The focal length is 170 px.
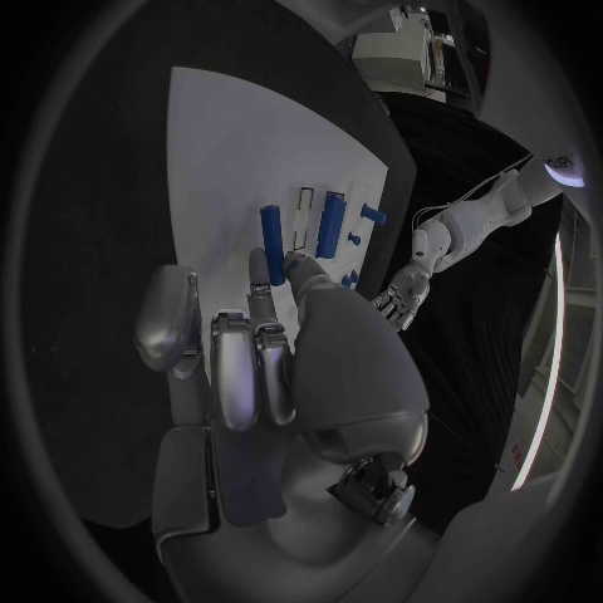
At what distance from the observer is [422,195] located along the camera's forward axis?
95.1 cm

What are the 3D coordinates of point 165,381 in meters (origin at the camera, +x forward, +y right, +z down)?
(0.141, -0.139, 0.069)

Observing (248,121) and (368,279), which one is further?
(368,279)

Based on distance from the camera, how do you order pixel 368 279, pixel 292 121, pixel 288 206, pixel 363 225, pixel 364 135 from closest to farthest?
pixel 292 121
pixel 288 206
pixel 364 135
pixel 363 225
pixel 368 279

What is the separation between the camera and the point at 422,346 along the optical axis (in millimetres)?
841

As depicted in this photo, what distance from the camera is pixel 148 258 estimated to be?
94 mm

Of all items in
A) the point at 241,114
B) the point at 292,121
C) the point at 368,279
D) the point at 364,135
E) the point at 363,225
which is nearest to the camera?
the point at 241,114

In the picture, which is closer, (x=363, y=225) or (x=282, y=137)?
(x=282, y=137)

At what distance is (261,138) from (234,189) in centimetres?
4.2

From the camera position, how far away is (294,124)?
128 mm

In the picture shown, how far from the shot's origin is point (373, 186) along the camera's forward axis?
0.925ft

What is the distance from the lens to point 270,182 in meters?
0.14

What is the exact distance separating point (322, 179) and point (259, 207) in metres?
0.09

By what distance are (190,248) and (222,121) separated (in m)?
0.08

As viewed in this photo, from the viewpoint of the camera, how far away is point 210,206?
112mm

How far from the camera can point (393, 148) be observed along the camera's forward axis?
0.966 feet

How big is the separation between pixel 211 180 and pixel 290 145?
0.08 meters

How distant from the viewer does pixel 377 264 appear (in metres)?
0.52

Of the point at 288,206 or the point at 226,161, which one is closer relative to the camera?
the point at 226,161

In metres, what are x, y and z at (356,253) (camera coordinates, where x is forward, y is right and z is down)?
(0.336, 0.124, -0.079)

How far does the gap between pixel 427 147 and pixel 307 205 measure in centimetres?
143.6

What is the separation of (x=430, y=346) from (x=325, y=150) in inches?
41.46

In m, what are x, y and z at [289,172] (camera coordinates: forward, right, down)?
(0.149, -0.007, -0.101)
